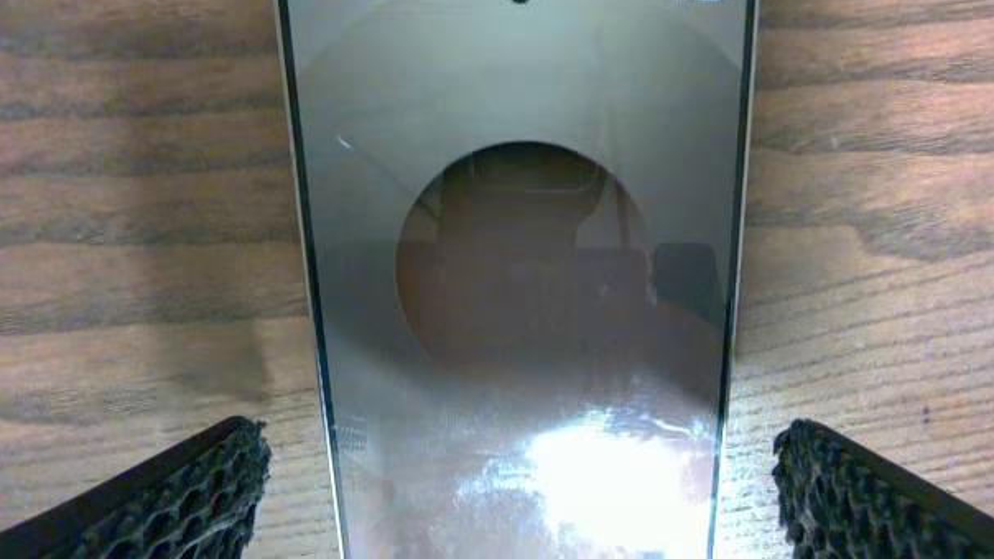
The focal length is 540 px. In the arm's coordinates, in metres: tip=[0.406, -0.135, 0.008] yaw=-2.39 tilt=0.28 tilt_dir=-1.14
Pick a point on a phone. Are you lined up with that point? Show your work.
Phone: at (519, 101)
Spot straight below the gripper: (518, 420)
Offset right in the picture ≈ 0.000 m
Offset up in the picture ≈ 0.062 m
Picture right, in the arm's axes = (cos(yaw), sin(yaw)) = (cos(-2.39), sin(-2.39)) = (-0.731, -0.683)
Picture up, in the arm's axes = (-sin(yaw), cos(yaw)) = (0.683, -0.731)
Move = offset right · picture right + offset up · picture up = 0.000 · (-0.731, -0.683) + 0.062 · (0.683, -0.731) = (0.042, -0.045) m
Goal = tip + move = (0.406, -0.135) + (0.042, -0.045) = (0.448, -0.180) m
Length of the move = √(0.042² + (-0.045)²) = 0.062 m
Lined up (within 0.02 m)? 0.062 ≥ 0.02, so no
